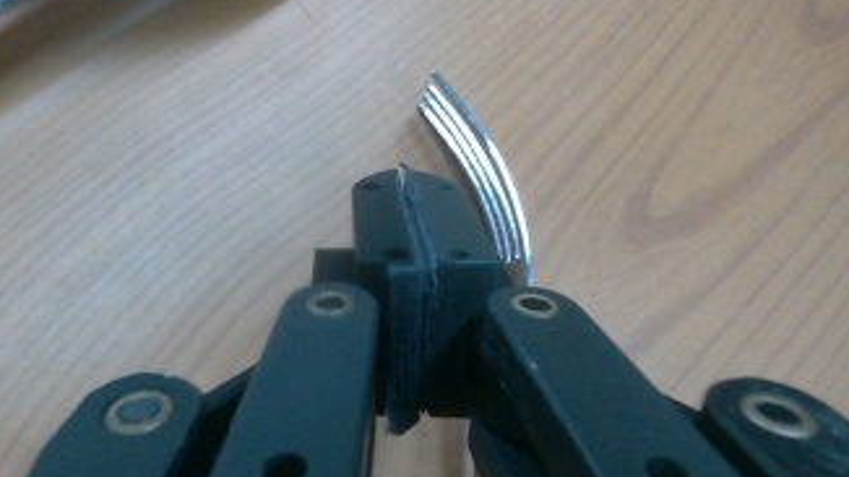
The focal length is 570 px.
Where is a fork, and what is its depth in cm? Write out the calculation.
Pixel: (480, 178)
Endpoints: (430, 79), (533, 266)
Apparent size = sqrt((533 - 430)^2 + (266 - 79)^2) = 213 px
True size ≈ 5.1 cm
Depth = focal length * true size / apparent size = 570 * 5.1 / 213 = 13.6 cm
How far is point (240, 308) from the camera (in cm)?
11.6
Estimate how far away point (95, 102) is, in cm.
11.4
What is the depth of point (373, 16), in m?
0.13
